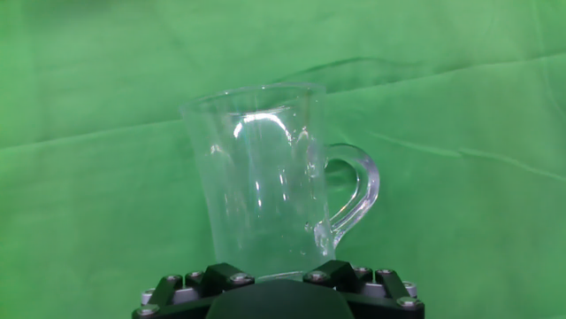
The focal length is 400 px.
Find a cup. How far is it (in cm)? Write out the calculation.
Position in the image: (263, 155)
Opposite edges: (206, 198), (370, 158)
Size in pixels = sqrt((370 - 206)^2 + (198 - 158)^2) = 169 px
True size: about 12.1 cm
Depth = focal length * true size / size in pixels = 400 * 12.1 / 169 = 28.6 cm
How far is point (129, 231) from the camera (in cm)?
28.6
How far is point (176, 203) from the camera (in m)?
0.29
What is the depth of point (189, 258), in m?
0.28
